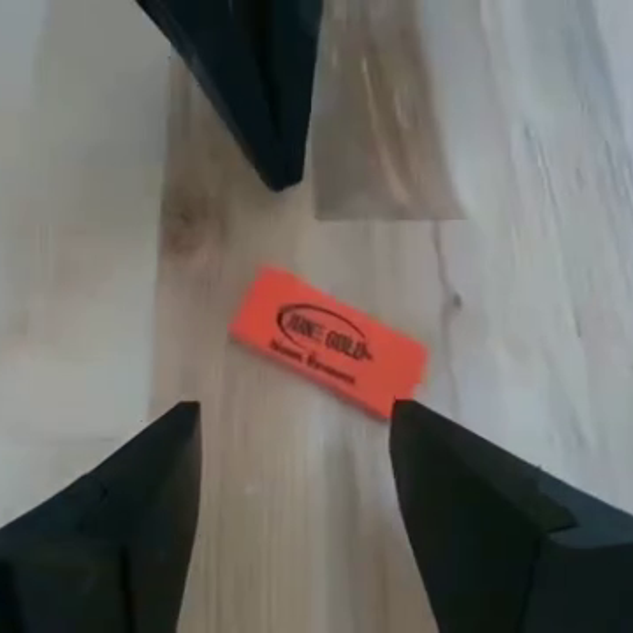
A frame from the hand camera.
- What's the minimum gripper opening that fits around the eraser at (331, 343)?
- 21 millimeters
